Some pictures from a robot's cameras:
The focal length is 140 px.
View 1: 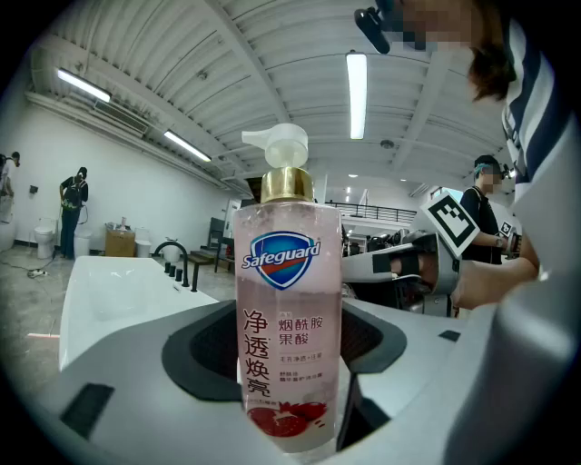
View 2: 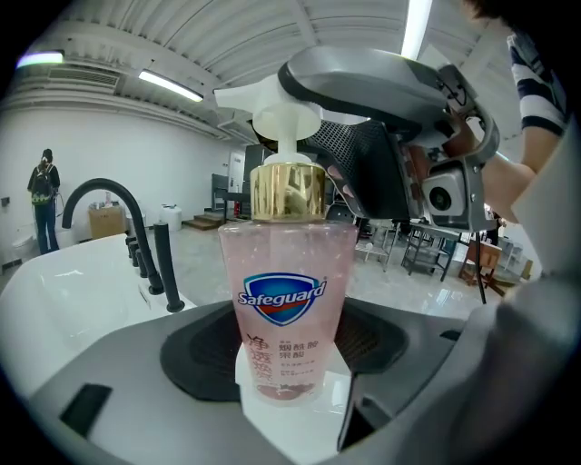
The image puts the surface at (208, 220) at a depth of 300 cm.
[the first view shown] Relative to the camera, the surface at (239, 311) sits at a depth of 8 cm.
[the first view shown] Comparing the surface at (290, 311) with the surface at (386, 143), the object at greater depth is the surface at (386, 143).
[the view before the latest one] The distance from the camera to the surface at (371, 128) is 160 cm.
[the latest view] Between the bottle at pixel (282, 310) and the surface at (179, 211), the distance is 327 cm.
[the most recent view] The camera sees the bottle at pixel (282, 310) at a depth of 6 cm.
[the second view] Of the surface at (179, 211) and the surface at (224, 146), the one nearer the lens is the surface at (179, 211).
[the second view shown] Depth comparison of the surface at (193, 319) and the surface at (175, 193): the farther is the surface at (175, 193).
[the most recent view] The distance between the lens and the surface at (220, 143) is 336 cm.
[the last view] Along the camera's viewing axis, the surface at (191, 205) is 302 cm out.
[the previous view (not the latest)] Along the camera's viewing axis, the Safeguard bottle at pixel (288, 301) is 8 cm out.
